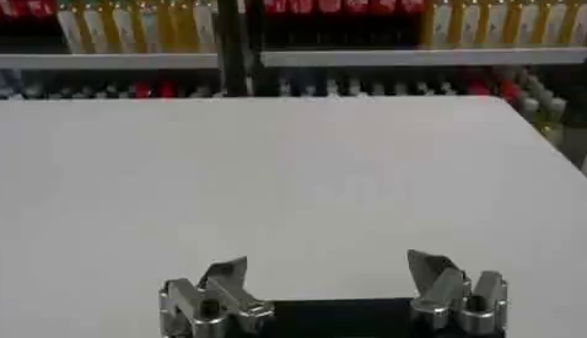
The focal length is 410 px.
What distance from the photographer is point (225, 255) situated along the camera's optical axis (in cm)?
34.1

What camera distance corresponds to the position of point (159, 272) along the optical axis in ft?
1.075

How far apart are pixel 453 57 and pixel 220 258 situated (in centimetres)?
93.9

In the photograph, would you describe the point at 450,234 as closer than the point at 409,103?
Yes

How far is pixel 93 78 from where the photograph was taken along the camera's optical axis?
1.387 meters

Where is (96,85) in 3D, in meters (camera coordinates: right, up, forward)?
(-0.633, 0.268, 1.357)

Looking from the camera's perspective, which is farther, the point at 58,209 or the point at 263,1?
the point at 263,1

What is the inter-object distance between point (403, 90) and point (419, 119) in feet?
2.328

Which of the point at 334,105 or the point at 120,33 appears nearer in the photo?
the point at 334,105

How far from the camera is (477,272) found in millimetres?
310

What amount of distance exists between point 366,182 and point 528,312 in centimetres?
19.9

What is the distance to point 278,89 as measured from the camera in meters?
1.255

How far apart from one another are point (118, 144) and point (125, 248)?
0.690 ft

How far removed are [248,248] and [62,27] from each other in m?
1.060

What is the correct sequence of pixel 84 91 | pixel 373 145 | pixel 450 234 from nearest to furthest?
pixel 450 234 < pixel 373 145 < pixel 84 91

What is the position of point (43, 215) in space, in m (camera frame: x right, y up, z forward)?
(-0.237, -0.045, 0.399)

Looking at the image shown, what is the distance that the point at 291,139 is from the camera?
0.520m

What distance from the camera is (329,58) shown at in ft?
3.544

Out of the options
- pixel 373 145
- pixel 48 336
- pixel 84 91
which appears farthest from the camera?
pixel 84 91

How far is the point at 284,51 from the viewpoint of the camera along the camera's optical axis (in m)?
1.080

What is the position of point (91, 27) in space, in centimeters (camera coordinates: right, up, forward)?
(-52.9, 37.0, 111.0)

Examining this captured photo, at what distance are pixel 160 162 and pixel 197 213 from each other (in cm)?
11.9

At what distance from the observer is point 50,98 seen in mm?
1280
